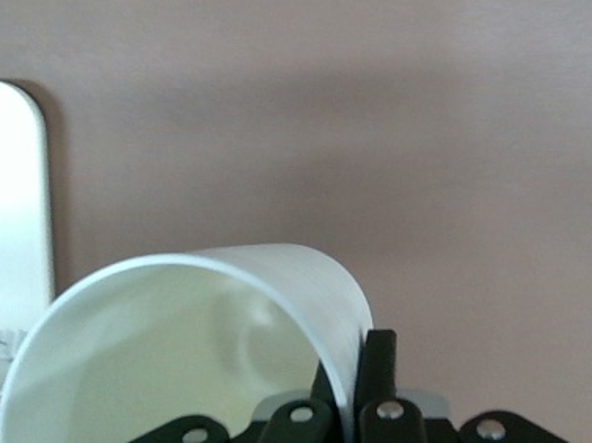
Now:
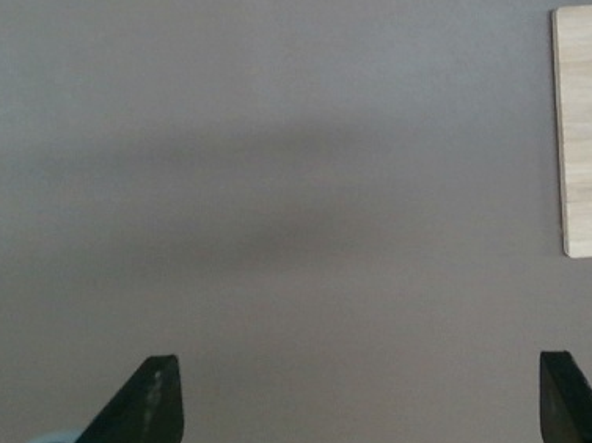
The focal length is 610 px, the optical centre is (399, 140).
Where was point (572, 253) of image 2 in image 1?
out of view
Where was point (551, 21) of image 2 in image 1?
out of view
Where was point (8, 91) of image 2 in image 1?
[123, 131]
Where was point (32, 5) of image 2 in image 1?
[154, 7]
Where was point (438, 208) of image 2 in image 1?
out of view
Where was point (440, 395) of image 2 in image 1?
out of view
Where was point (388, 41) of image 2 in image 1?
out of view
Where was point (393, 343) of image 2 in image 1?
out of view
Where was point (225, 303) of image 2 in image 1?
out of view
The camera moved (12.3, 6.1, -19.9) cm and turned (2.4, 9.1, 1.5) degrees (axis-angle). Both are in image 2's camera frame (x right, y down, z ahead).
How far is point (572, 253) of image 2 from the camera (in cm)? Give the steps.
Same point in image 1: out of view, so can't triangulate
Depth ≈ 58.1 cm
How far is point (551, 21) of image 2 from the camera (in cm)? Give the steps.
Same point in image 1: out of view, so can't triangulate
Depth ≈ 57.4 cm
